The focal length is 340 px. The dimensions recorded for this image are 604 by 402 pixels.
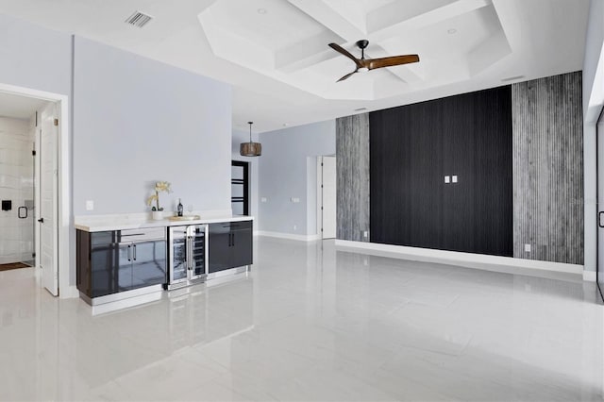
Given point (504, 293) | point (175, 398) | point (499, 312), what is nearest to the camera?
point (175, 398)

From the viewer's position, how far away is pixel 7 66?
11.6 feet

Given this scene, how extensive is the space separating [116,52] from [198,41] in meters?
1.07

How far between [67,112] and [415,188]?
5.93 metres

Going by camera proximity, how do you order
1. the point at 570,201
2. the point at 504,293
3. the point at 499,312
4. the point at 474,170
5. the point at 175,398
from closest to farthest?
the point at 175,398 → the point at 499,312 → the point at 504,293 → the point at 570,201 → the point at 474,170

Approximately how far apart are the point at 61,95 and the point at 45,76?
0.76 ft

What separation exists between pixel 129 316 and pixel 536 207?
19.8 feet

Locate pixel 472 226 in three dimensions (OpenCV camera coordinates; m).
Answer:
(3.11, 0.46, 6.26)

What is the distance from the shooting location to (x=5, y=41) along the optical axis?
354cm

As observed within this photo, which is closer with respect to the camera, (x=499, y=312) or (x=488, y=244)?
(x=499, y=312)

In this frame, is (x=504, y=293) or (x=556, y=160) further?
(x=556, y=160)

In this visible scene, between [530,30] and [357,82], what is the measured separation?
308 centimetres

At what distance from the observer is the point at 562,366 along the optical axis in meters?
2.40

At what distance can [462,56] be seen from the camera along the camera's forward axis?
5379mm

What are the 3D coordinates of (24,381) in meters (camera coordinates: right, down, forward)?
(-1.80, 1.17, 2.22)

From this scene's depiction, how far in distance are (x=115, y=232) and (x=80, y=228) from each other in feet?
1.40

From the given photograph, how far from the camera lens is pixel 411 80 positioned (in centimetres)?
592

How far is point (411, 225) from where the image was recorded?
7.05m

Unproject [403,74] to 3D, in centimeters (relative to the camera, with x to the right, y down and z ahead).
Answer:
(168, -210, 568)

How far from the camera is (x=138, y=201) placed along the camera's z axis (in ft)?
14.6

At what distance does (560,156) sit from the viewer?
534 cm

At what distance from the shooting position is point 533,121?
557 centimetres

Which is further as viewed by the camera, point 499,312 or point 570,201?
point 570,201
